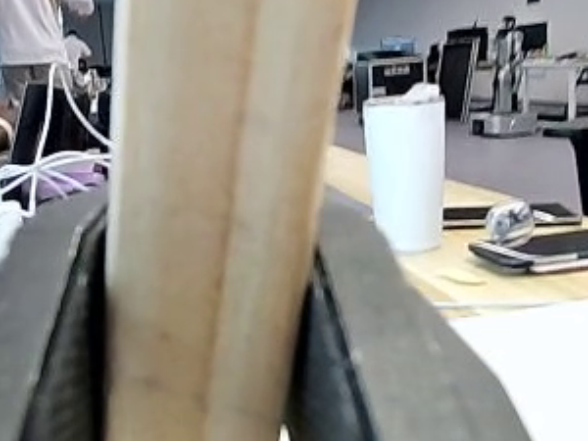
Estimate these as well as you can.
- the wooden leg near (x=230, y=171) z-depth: 6.3 cm
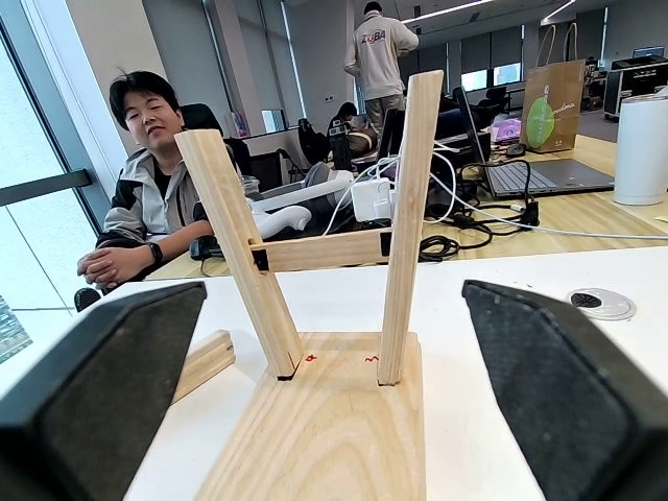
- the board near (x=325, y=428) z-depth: 22.6 cm
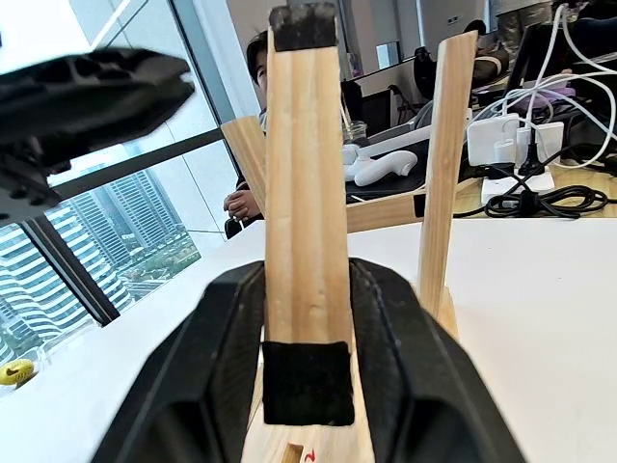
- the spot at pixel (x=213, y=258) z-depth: 63.7 cm
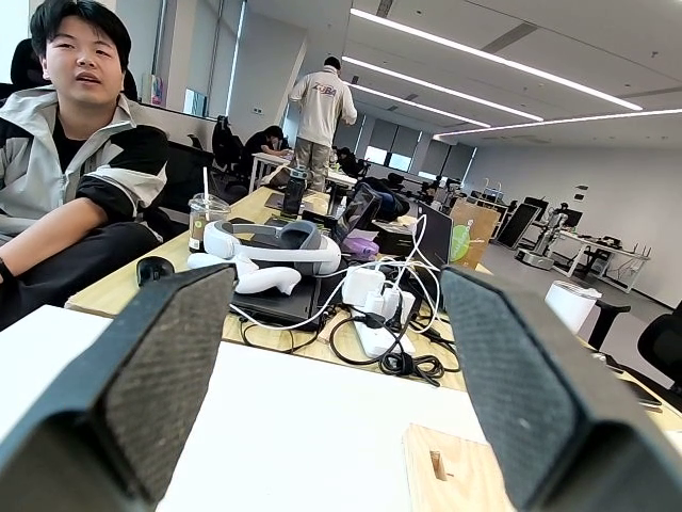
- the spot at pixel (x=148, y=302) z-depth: 6.6 cm
